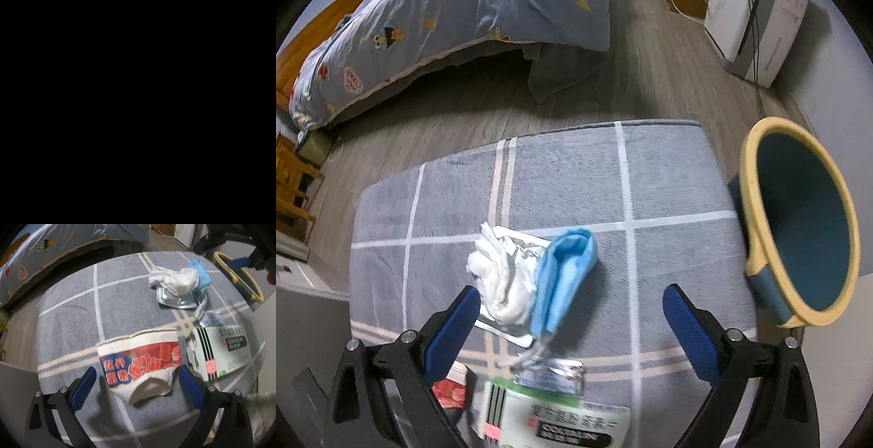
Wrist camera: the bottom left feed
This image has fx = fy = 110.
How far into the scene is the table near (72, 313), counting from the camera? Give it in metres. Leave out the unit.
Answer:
0.158
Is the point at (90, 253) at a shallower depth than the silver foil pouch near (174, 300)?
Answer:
No
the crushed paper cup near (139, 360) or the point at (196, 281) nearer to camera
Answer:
crushed paper cup near (139, 360)
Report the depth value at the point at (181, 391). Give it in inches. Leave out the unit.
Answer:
4.5
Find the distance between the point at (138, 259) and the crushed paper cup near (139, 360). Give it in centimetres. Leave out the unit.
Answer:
23.7
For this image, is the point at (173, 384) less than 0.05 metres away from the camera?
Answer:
No
